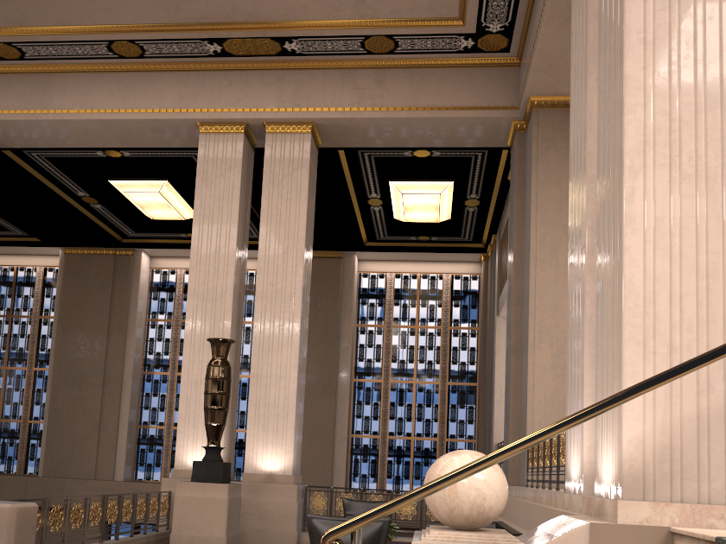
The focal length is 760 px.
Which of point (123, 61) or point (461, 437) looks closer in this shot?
point (123, 61)

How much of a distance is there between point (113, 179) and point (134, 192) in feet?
1.47

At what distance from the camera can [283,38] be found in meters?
11.3

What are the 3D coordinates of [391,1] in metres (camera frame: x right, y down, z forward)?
(0.37, -3.50, 10.57)

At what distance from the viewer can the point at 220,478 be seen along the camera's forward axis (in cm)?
910

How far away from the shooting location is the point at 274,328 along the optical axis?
11059 mm

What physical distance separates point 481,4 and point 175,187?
7.22 meters

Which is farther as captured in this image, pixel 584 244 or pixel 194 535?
pixel 194 535

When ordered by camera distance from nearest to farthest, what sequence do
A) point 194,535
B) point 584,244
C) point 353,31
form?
1. point 584,244
2. point 194,535
3. point 353,31

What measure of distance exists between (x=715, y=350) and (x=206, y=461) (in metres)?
6.97

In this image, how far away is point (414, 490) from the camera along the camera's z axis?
11.4 feet

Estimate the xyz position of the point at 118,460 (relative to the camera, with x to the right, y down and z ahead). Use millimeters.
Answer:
(-5803, 4453, 17518)

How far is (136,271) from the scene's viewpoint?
18.7 m

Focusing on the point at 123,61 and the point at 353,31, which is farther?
the point at 123,61

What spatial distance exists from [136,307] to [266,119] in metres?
8.42

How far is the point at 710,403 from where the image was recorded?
13.5 ft

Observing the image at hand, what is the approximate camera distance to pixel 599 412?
3.50m

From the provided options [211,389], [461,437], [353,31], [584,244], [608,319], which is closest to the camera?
[608,319]

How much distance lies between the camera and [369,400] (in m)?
18.0

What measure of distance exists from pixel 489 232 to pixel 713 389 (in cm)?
1261

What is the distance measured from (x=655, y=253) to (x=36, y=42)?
33.8 feet

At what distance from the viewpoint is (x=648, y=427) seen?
4094 millimetres

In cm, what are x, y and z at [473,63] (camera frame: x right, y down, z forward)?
(160, -300, 1166)
